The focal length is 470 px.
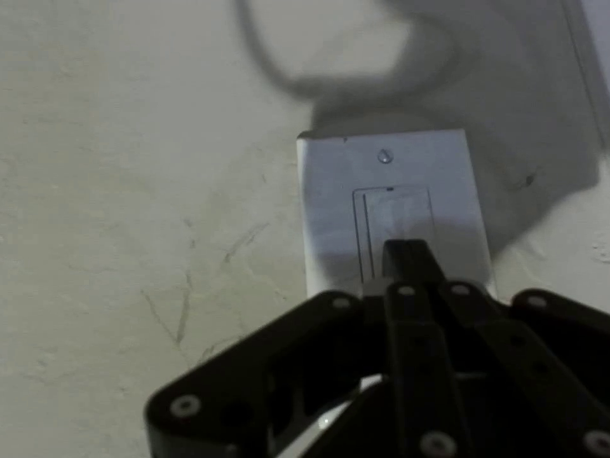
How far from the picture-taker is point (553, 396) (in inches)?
3.06

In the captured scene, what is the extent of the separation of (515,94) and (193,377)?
8.11 inches

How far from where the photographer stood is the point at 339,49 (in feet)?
0.762

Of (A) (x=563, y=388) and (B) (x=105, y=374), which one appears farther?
(B) (x=105, y=374)

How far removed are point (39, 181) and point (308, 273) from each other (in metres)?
0.127

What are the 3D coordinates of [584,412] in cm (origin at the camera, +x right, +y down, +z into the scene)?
(4.5, 3.0, 7.3)

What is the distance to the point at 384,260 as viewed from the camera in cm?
16.8

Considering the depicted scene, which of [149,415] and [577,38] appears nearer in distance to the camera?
[149,415]

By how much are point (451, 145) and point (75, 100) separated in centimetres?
17.7

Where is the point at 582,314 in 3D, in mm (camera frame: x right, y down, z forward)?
(68, 21, 112)

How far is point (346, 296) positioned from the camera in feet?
0.401

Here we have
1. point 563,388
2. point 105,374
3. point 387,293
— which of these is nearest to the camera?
point 563,388

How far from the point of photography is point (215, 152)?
0.217 metres

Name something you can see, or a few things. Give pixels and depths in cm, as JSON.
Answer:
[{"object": "light switch", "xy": [386, 207], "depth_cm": 20.4}]

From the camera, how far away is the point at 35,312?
195mm

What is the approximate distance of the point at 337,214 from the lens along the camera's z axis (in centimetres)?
20.4

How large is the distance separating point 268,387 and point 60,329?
13.5cm

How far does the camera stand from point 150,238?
20.5 cm
